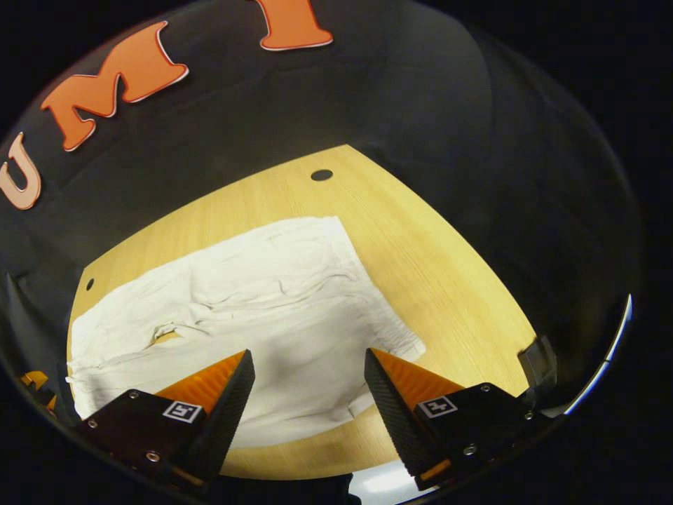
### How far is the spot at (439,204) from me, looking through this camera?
72.7cm

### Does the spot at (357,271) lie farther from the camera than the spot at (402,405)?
yes

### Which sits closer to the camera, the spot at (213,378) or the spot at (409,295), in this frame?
the spot at (213,378)

